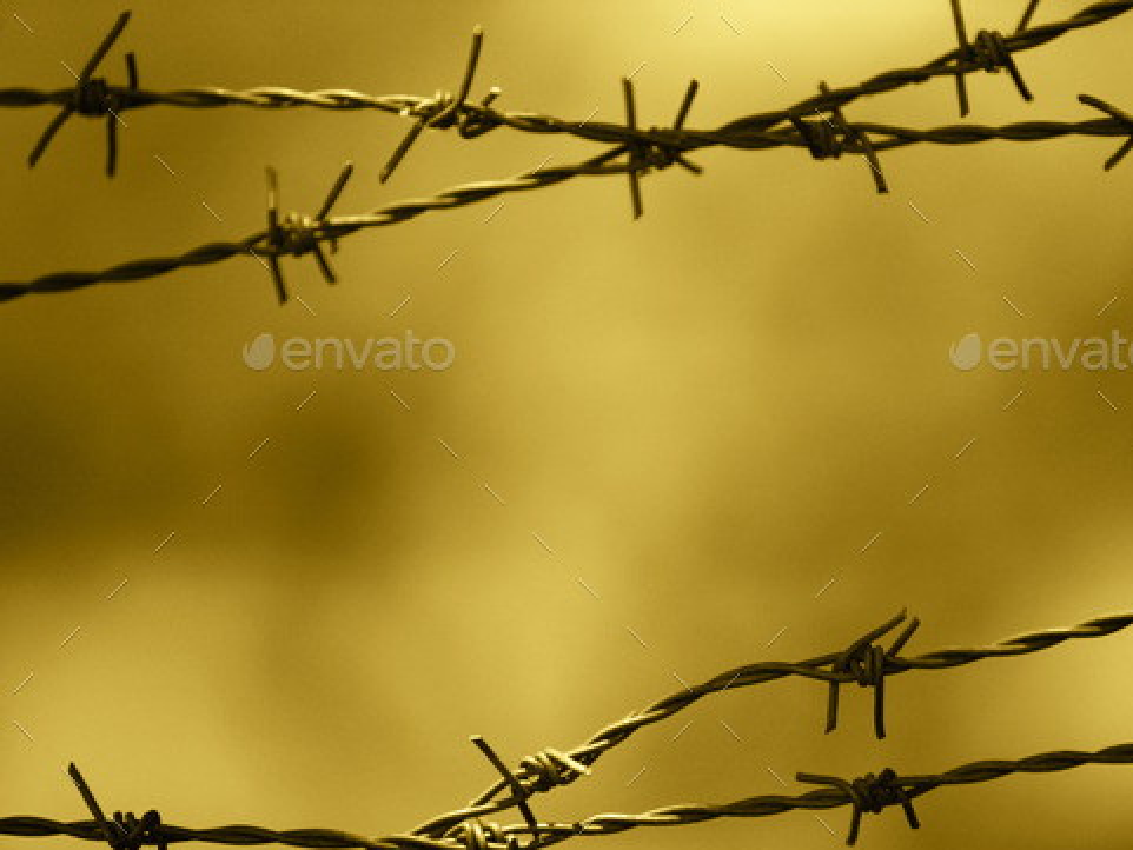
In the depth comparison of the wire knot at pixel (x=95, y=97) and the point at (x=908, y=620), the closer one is the wire knot at pixel (x=95, y=97).
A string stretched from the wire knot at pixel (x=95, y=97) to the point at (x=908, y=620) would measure 22.8 cm.
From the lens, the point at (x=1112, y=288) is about 50.9 cm away.
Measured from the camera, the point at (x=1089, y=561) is 49.5 cm away.
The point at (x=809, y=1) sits 50.6 cm from the camera.
